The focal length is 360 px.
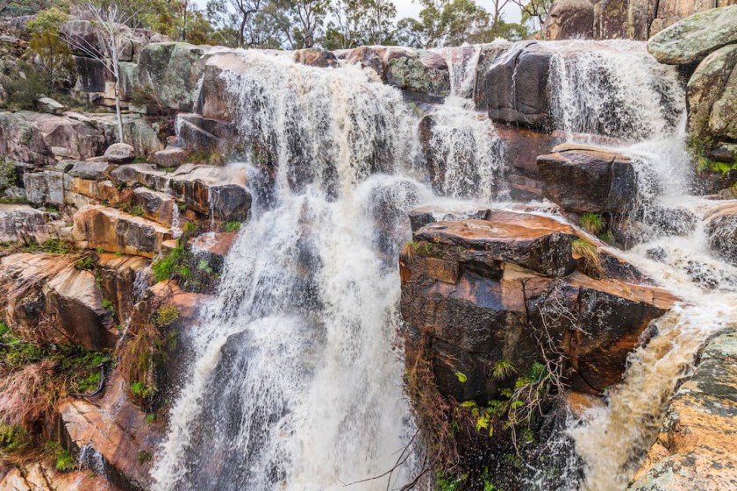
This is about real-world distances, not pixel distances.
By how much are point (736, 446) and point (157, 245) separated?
1059 centimetres

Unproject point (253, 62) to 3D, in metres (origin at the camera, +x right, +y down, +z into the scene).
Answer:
(-3.68, -5.83, 11.52)

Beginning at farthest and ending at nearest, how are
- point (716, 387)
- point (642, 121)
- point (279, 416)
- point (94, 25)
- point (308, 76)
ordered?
point (94, 25) > point (308, 76) > point (642, 121) > point (279, 416) > point (716, 387)

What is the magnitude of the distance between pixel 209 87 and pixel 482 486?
1215cm

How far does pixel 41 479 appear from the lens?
289 inches

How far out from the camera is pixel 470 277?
19.0ft

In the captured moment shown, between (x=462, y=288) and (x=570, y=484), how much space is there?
9.60 ft

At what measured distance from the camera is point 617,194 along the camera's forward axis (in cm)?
722

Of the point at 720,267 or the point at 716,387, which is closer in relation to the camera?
the point at 716,387

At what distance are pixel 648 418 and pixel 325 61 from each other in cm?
1363

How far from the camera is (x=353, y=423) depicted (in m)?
6.68

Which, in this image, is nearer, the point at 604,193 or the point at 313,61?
the point at 604,193

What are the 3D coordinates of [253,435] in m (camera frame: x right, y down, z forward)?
(-2.15, 3.53, 6.72)

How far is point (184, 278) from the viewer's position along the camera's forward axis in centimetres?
859

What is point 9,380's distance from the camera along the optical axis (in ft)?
28.1

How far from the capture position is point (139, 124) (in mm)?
14320

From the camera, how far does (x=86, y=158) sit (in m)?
14.2

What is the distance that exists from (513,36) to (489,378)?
3004 centimetres

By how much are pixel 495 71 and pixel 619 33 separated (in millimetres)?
7782

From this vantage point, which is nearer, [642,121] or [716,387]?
[716,387]

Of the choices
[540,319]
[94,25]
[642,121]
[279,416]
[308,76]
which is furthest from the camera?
[94,25]

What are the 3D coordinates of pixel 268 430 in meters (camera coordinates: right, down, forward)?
(-1.85, 3.44, 6.72)

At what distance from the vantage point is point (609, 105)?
9.68 metres
